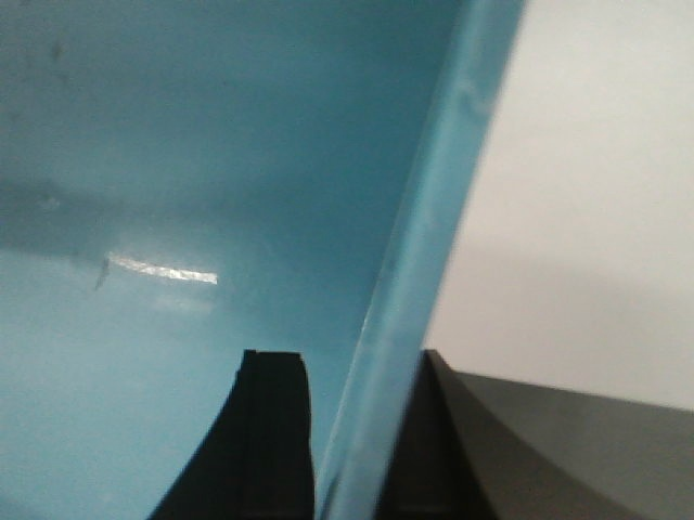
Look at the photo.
Query: Can you tell how far pixel (118, 36) is from the camera in cm? Just the number.
Result: 16.1
Query: Estimate how far from the lens pixel (15, 367) is. Measure in cm. Just the number.
Result: 18.1
Query: Range to pixel (372, 115) in cm? Just the number.
Result: 16.6
Query: How far back from the lens is pixel (530, 485) in cm? Just the number.
Result: 6.6
Query: Depth difference? pixel (503, 310) vs. pixel (138, 414). Measure in cm. Just the number.
Result: 5.9
Query: How far away from the viewer does pixel (351, 417) sit in cm? Just the number.
Result: 17.1
